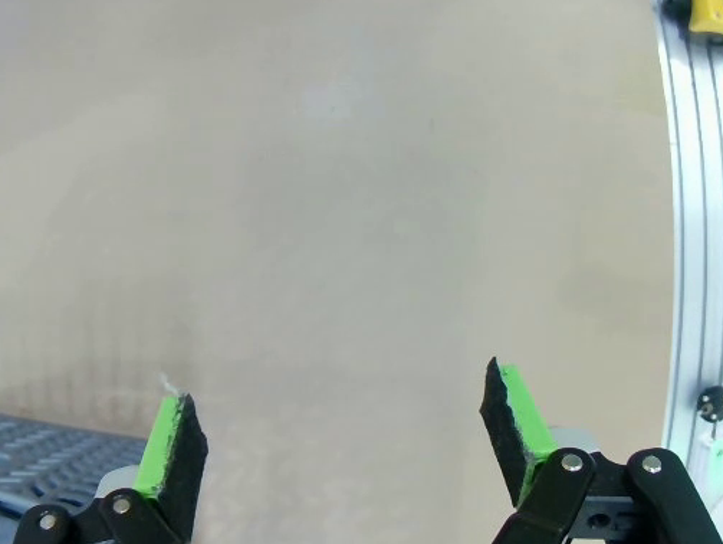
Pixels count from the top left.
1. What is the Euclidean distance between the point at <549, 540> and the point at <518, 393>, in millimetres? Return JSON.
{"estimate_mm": 51}
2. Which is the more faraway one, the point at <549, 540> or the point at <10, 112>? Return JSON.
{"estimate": "point at <10, 112>"}
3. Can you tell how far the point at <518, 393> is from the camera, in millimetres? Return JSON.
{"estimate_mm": 123}
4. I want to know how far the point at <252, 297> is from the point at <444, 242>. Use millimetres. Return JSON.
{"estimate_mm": 111}
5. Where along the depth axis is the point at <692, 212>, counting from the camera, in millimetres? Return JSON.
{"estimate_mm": 429}
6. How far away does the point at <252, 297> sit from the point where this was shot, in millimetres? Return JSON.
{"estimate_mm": 285}
